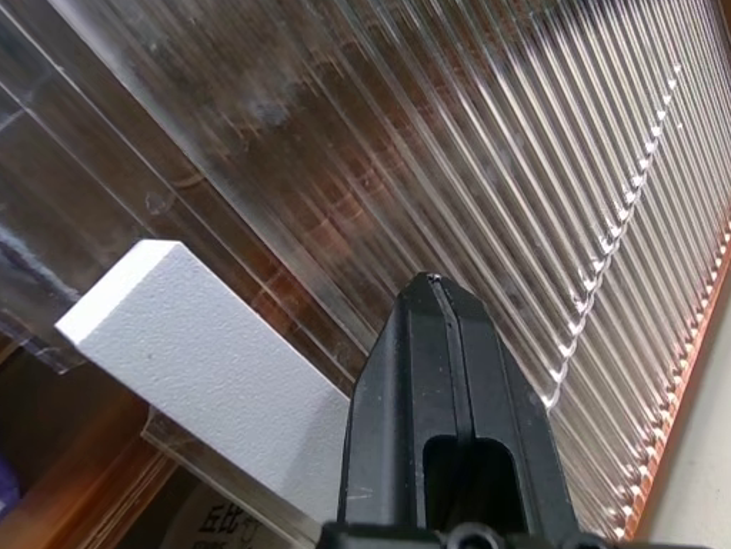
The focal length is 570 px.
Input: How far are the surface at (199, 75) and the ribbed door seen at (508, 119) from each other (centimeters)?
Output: 7.9
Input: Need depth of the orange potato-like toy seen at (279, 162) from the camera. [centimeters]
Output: not in frame
